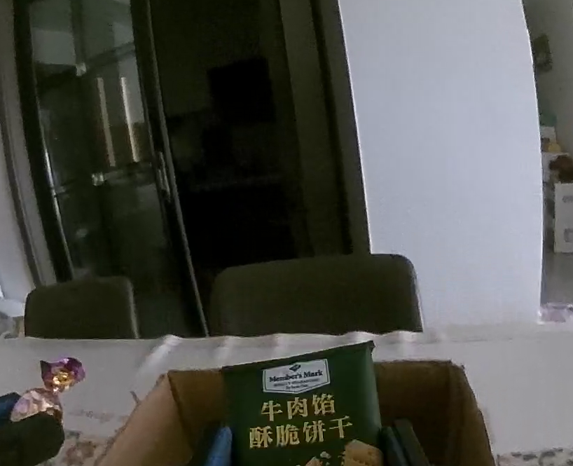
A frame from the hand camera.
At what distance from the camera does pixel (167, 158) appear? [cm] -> 162.6 centimeters
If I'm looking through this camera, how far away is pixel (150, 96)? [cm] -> 158.6 centimeters
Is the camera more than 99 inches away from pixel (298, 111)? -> no
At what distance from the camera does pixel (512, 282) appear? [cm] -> 132.5 centimeters
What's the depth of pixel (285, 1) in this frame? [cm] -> 146.3 centimeters
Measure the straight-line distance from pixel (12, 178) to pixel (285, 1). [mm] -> 1398 millimeters
